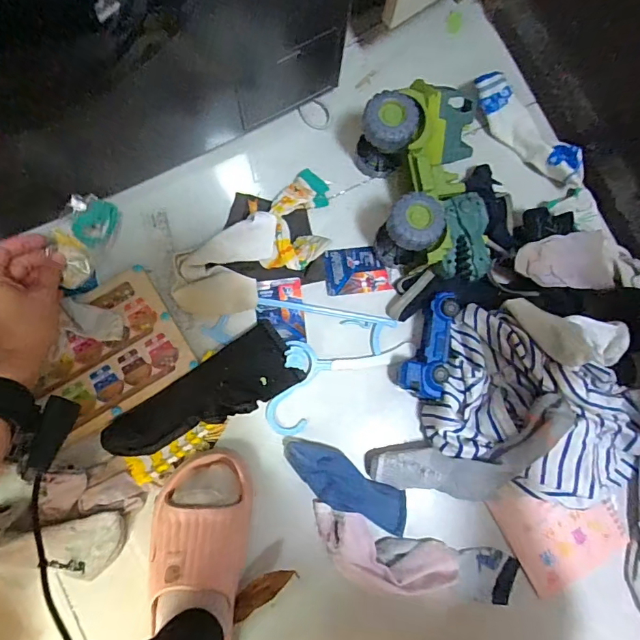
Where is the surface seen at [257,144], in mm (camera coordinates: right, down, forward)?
(-90, -252, 655)

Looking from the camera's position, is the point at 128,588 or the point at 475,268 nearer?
the point at 475,268

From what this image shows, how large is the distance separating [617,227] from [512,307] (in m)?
0.200

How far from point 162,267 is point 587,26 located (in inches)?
22.85

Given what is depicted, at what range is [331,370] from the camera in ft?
1.827

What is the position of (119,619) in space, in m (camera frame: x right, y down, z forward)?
(-0.255, 0.381, 0.580)

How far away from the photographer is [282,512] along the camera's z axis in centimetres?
54.0

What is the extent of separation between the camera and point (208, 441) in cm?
54.1

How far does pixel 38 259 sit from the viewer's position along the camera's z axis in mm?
469

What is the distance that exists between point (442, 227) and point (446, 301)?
91mm

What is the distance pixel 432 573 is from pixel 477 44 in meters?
0.687

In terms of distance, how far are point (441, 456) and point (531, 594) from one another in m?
0.203

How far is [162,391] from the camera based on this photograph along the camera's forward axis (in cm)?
53.5

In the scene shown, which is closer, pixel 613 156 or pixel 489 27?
pixel 613 156

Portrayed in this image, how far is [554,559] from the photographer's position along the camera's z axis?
0.543 m

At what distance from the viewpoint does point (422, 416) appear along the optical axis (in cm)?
55.6

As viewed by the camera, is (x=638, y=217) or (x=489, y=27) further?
(x=489, y=27)

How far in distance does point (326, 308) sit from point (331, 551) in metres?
0.281

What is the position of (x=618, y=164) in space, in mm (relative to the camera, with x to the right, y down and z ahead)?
(363, -189, 555)

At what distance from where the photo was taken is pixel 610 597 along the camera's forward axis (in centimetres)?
54.6

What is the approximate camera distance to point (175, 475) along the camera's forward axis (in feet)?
1.703
